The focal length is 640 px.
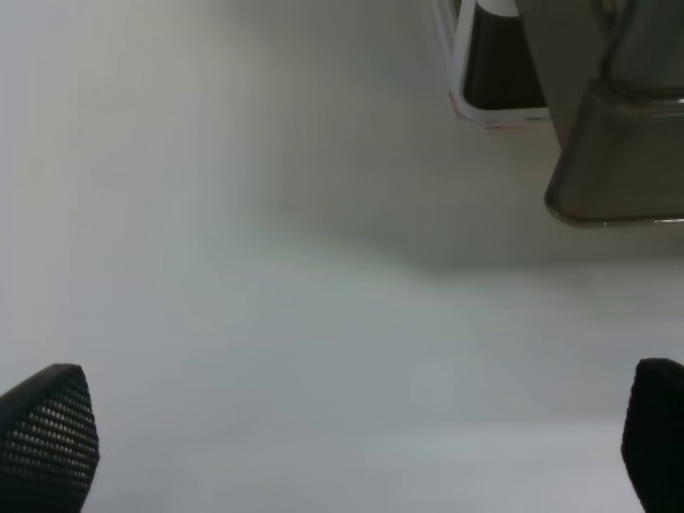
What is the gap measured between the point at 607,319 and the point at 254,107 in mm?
176

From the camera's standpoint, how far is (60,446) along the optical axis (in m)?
0.109

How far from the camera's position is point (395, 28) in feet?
1.094

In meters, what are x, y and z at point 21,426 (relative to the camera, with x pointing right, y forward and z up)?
(-0.048, 0.098, -0.025)

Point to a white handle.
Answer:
[462,56]

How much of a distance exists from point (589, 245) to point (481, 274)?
0.156 ft

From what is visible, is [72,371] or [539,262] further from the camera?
[539,262]

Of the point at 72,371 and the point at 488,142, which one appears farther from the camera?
the point at 488,142

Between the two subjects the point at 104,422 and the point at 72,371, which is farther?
the point at 104,422

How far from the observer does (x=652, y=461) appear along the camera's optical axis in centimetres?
11.0

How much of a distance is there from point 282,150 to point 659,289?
16.4 cm

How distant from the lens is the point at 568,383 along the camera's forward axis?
9.04 inches

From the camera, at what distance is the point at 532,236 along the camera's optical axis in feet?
0.864

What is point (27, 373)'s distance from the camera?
8.79 inches

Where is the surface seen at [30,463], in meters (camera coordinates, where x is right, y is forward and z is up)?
(-0.048, 0.100, -0.031)

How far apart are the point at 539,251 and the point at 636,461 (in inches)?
5.94

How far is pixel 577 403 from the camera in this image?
0.740 feet

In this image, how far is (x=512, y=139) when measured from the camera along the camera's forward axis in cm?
29.2
